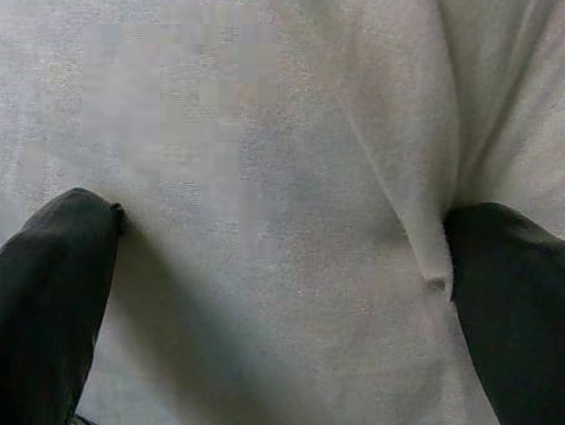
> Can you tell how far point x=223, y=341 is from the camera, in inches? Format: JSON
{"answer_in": 4.1}
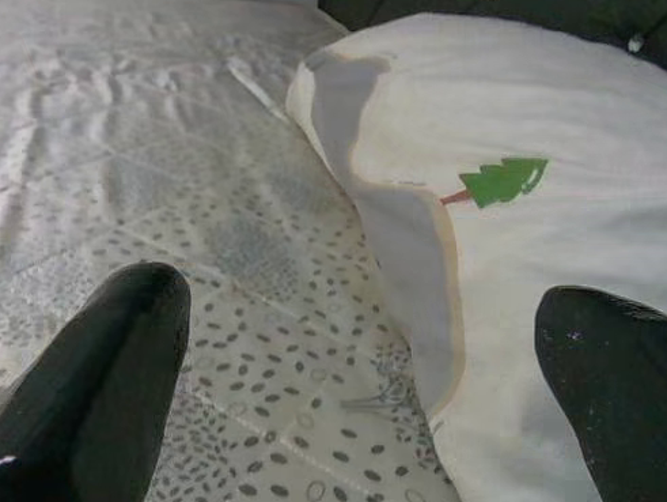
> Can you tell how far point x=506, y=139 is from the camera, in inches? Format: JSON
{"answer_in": 12.9}
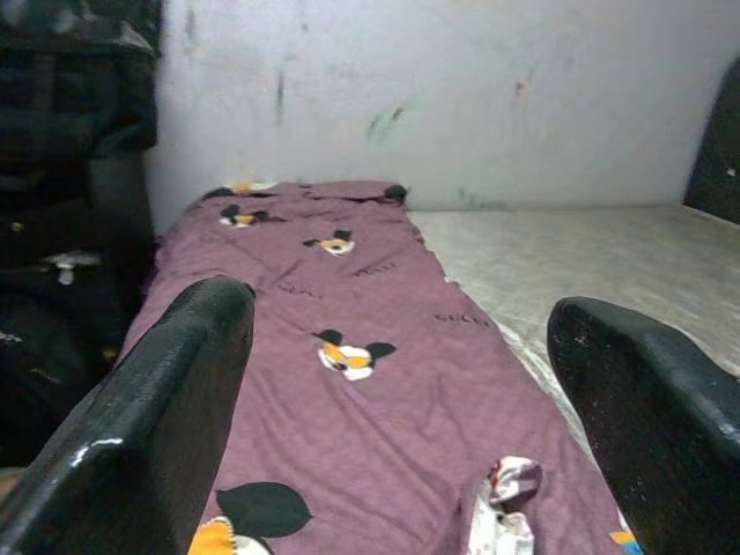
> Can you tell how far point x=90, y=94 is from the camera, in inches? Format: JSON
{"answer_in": 34.9}
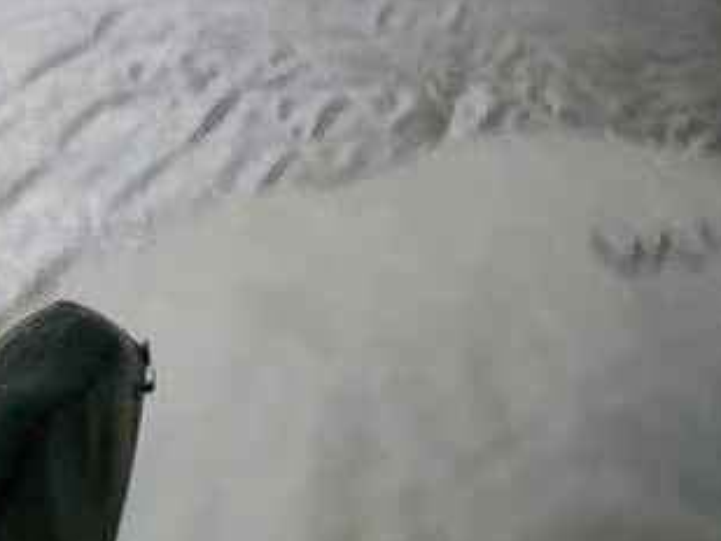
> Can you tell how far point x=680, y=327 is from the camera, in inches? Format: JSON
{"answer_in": 14.4}
